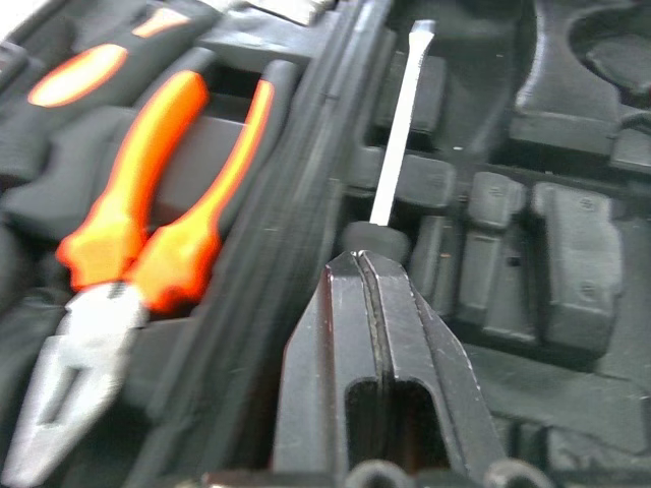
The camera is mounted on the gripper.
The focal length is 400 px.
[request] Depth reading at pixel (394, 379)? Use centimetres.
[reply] 5.9
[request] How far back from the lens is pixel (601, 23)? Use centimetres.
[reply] 16.8
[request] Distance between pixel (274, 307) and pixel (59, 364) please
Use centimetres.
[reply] 5.5
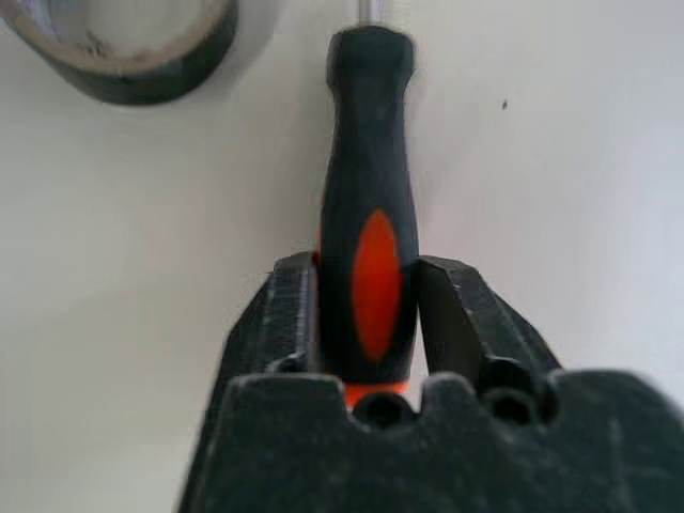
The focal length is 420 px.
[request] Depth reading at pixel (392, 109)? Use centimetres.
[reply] 9.8
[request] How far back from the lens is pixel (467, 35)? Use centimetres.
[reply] 12.3
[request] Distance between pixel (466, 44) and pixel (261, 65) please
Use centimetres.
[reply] 6.0
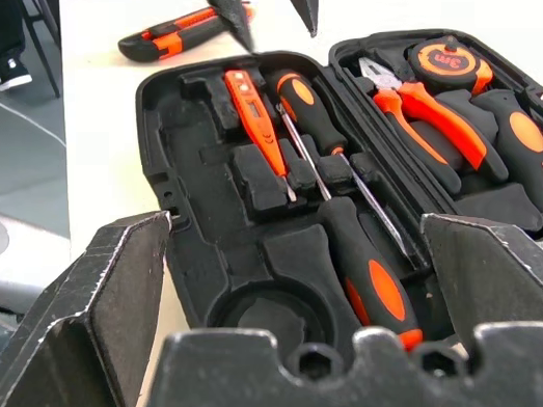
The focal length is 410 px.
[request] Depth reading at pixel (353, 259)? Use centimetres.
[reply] 20.8
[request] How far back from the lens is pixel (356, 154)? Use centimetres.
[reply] 26.2
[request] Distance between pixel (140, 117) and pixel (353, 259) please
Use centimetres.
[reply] 16.2
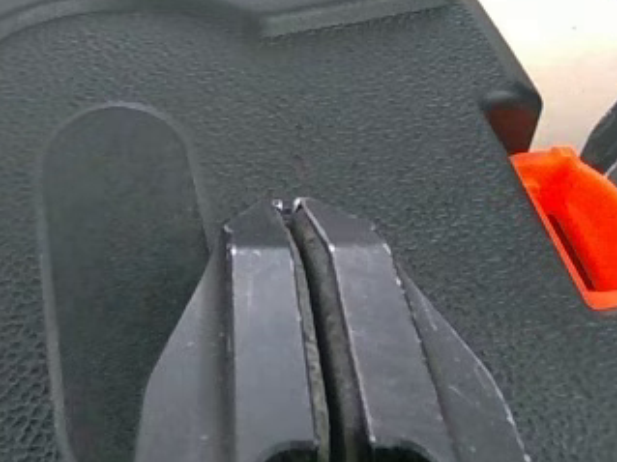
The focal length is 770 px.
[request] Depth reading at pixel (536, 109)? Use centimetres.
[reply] 13.7
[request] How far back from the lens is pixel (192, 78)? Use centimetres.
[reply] 12.7
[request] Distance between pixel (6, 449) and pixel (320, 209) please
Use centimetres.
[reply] 4.8
